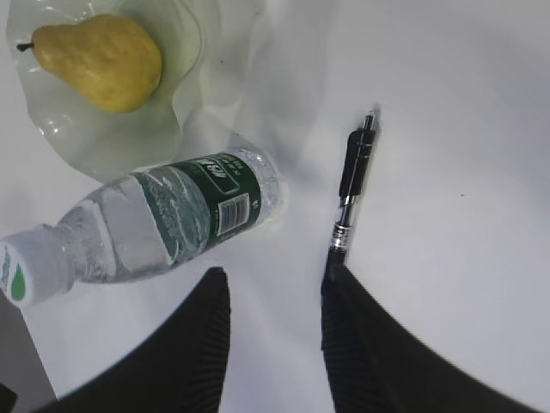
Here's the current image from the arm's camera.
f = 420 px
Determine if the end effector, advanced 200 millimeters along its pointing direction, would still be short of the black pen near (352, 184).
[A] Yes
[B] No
[B]
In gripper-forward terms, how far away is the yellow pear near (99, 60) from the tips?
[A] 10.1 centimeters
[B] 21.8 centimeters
[B]
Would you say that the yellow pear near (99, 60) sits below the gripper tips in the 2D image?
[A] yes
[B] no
[B]
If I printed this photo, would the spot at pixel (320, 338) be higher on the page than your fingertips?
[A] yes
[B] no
[B]
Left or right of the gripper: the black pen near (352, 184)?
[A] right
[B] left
[A]
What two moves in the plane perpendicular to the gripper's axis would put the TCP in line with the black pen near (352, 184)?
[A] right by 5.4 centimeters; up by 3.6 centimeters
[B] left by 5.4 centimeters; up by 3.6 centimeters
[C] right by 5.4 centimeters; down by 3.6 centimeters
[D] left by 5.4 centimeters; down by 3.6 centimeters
[C]
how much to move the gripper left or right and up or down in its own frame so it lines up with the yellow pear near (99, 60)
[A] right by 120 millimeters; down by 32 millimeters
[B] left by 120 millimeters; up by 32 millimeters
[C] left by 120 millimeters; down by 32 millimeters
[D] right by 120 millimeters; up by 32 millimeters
[B]
